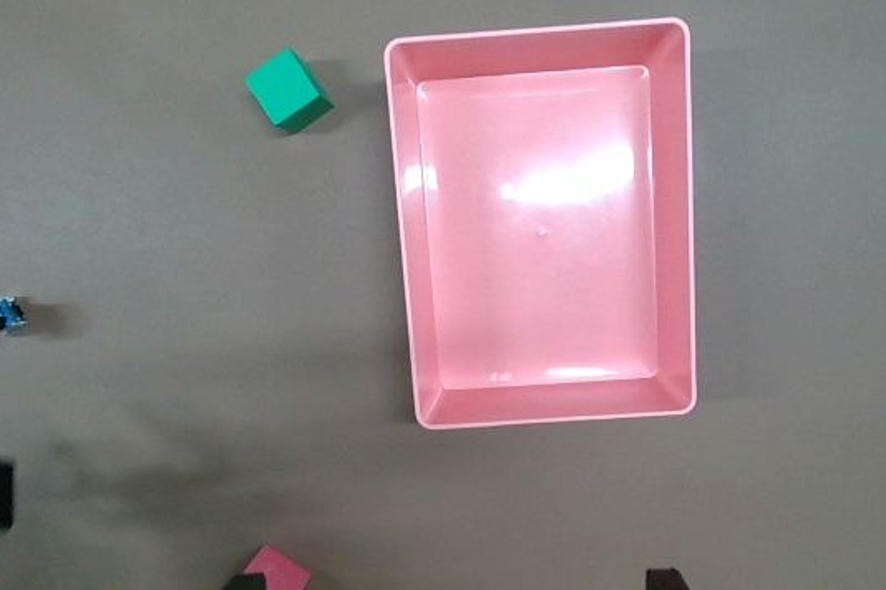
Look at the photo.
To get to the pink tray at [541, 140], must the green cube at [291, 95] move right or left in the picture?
right
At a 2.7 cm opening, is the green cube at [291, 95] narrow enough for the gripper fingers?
no
